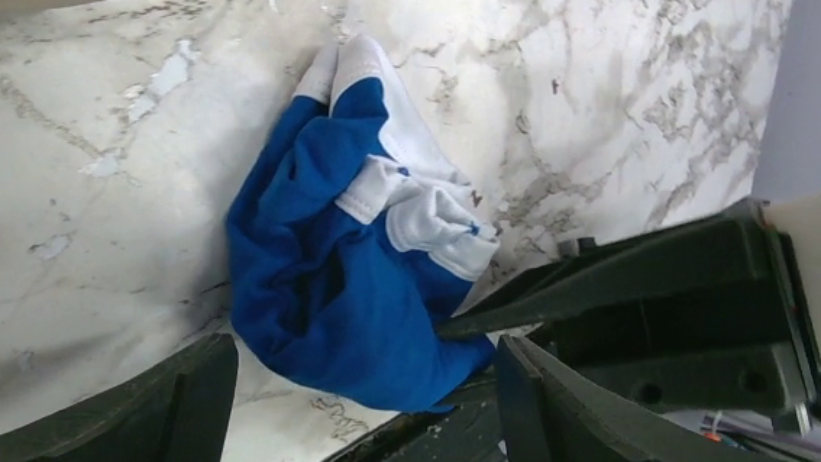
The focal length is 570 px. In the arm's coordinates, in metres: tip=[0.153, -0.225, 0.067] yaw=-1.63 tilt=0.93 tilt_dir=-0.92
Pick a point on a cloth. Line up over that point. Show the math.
Cloth: pixel (358, 241)
Going straight down, the gripper lands at: (296, 319)
Error right in the picture ≈ 0.026 m
Error up in the picture ≈ 0.020 m
Picture right, in the arm's axes = (cos(yaw), sin(yaw)) = (cos(-1.63), sin(-1.63)) = (-0.059, -0.998)
Picture up, in the arm's axes = (-sin(yaw), cos(yaw)) = (0.998, -0.059)
Move = error right · picture right + error up · picture up = 0.026 · (-0.059, -0.998) + 0.020 · (0.998, -0.059) = (0.018, -0.027) m
Goal = tip + move = (0.153, -0.225) + (0.018, -0.027) = (0.171, -0.252) m
Distance to move = √(0.018² + (-0.027)²) = 0.032 m
Lined up before moving (within 0.02 m)? 0.032 ≥ 0.02, so no
